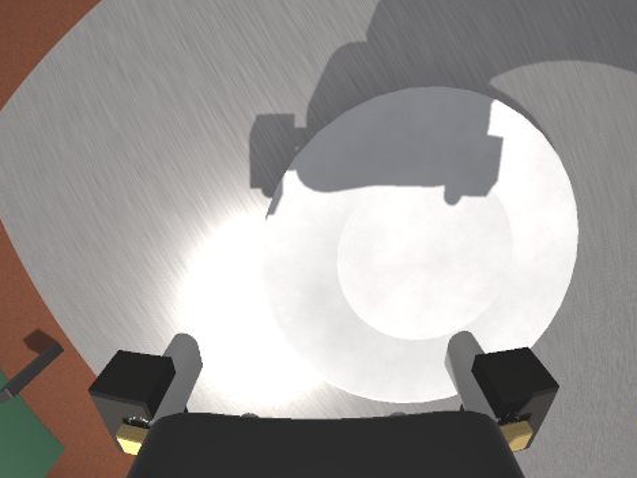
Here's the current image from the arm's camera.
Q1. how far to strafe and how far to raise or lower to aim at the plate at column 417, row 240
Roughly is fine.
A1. Move the gripper 6 cm right and 1 cm up.

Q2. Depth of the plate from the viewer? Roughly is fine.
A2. Roughly 21 cm.

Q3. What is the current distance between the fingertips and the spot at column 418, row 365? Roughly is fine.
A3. Approximately 13 cm.

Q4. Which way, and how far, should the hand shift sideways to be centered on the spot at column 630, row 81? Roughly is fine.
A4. Roughly 24 cm right for the spot at column 630, row 81.

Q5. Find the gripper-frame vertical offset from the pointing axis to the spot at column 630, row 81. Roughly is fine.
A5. About 14 cm up.

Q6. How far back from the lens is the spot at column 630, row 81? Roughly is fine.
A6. It's roughly 18 cm from the lens.

